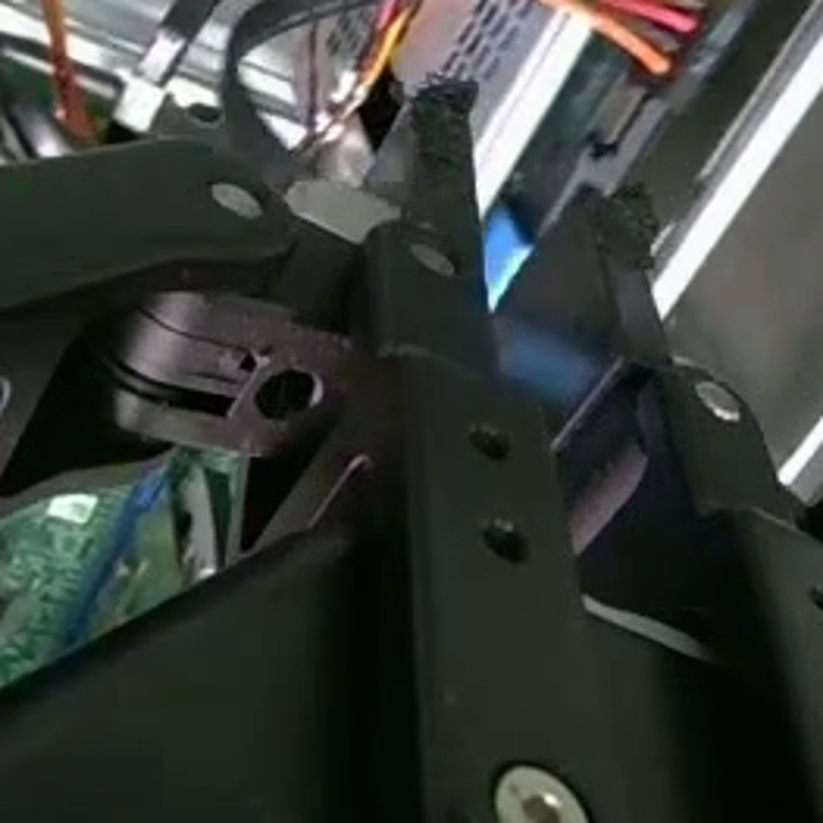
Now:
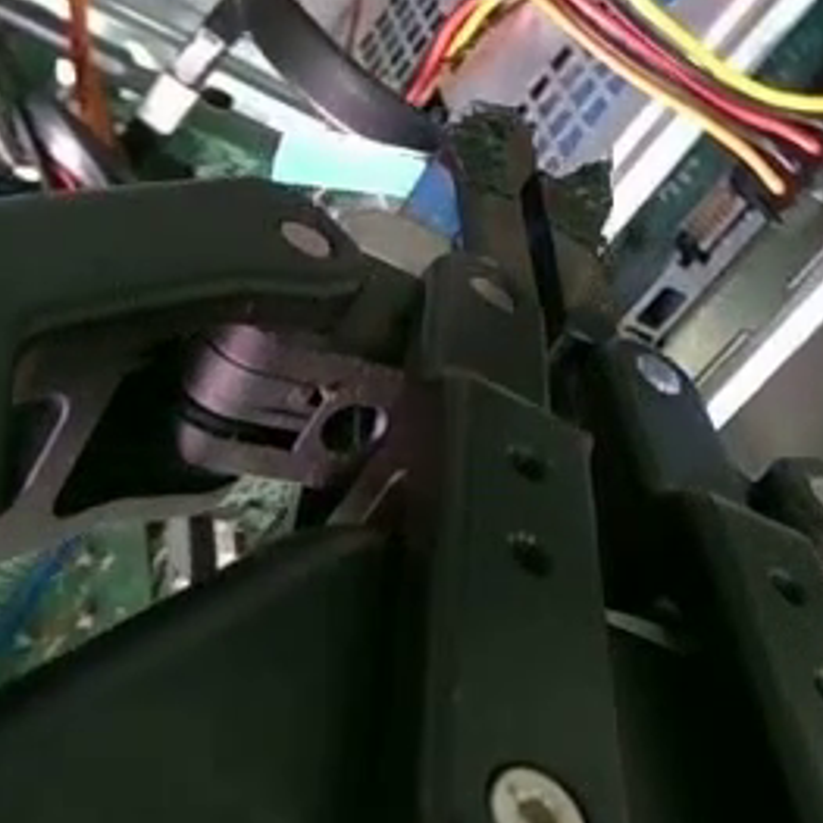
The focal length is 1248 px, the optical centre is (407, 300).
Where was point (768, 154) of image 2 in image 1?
[647, 38]
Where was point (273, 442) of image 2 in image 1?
moved
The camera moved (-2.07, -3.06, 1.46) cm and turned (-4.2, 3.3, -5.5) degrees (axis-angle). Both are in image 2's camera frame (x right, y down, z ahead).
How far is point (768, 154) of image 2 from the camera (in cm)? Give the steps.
In image 1: (647, 38)
Lens distortion: small
Without the rotation = (647, 38) rotated by (4.2, -3.3, 5.5) degrees = (605, -35)
Parallax in y = -35 − 154 = -189 px
Pixels from centre = -35 − 300 = -335 px
Depth = (focal length × move down − pixels from centre × move ahead) ÷ parallax = (1248 × (-3.06) − (-335) × 1.46) ÷ (-189) = (-3818.88 − (-489.1)) ÷ (-189) = -3329.78 ÷ (-189) = 17.6 cm
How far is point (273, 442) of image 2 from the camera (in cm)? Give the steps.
In image 1: it moved, so can't triangulate
Depth by eye ≈ 11.3 cm
